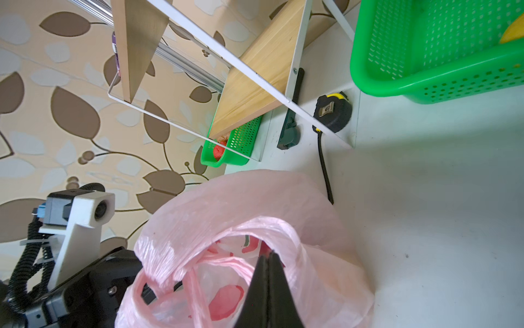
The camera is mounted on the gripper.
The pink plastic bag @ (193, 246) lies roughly 2 in from the fingertips.
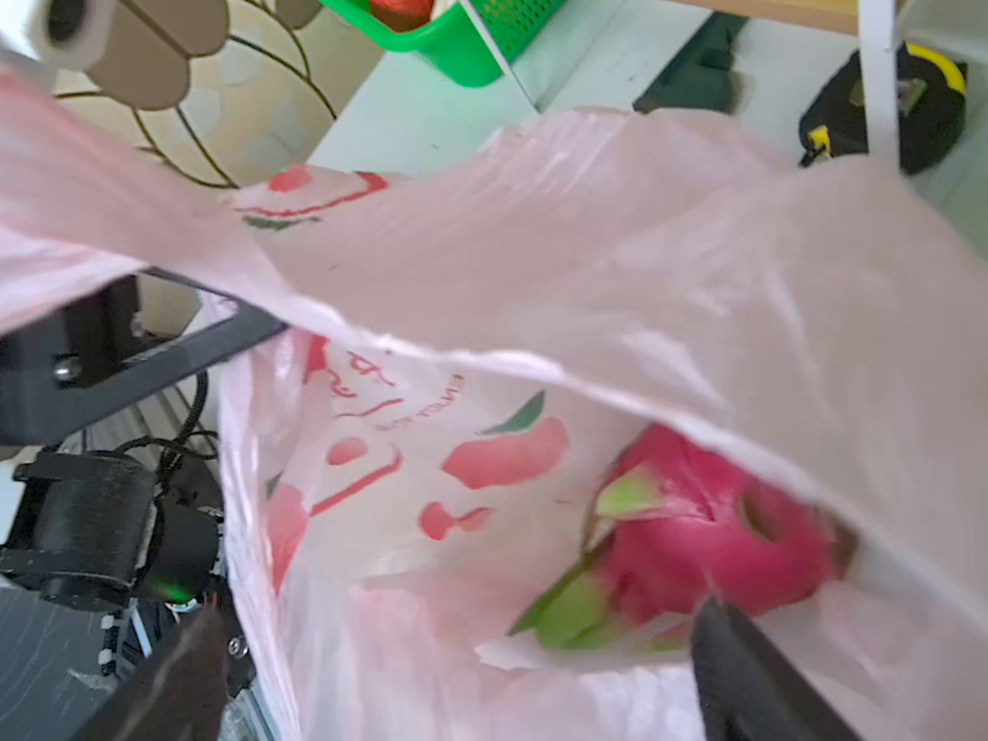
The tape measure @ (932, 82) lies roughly 15 in from the fingertips.
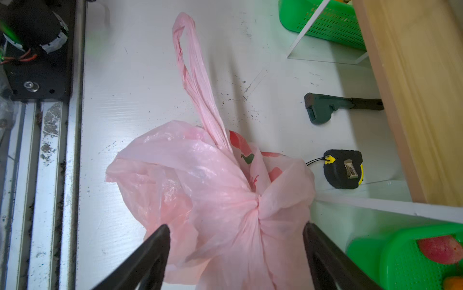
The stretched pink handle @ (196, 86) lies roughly 5 in from the fingertips.
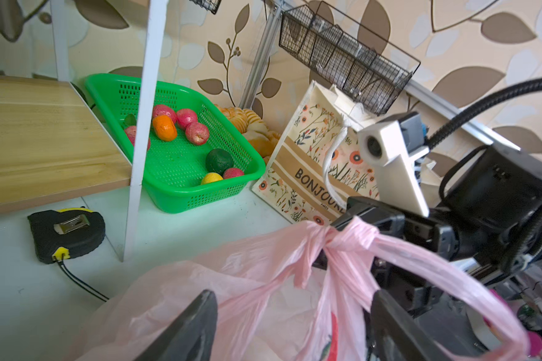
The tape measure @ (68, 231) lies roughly 14 in from the fingertips.
